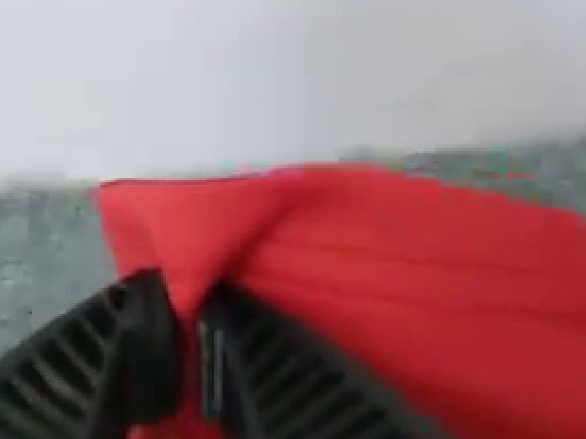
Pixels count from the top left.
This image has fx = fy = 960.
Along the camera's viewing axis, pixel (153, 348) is 4.9 inches out.
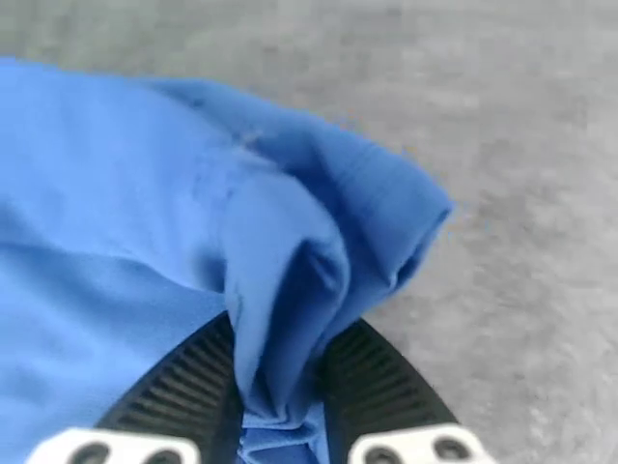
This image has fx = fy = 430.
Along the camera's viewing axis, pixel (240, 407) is 3.9 inches out.
